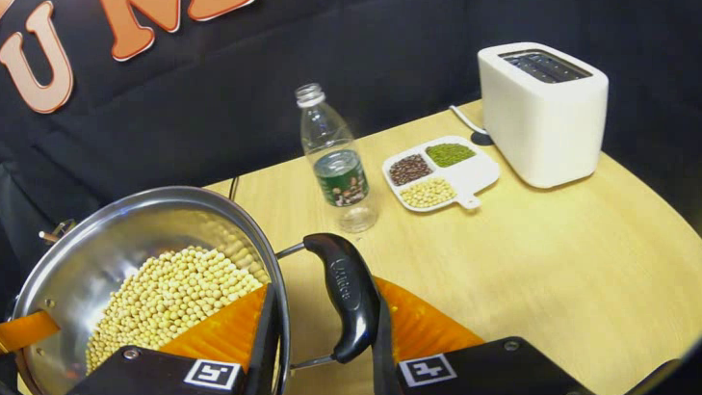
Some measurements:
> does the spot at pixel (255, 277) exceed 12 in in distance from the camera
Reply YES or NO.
NO.
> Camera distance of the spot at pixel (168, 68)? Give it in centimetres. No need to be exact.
The depth is 50 cm.
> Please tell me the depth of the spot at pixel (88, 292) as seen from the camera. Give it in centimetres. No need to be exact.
About 19 cm.
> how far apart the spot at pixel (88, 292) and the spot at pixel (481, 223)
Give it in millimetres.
Roughly 440 mm.
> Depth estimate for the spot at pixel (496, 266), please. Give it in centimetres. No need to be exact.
32 cm or so.
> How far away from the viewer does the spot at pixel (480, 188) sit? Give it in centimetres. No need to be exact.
Close to 40 cm.
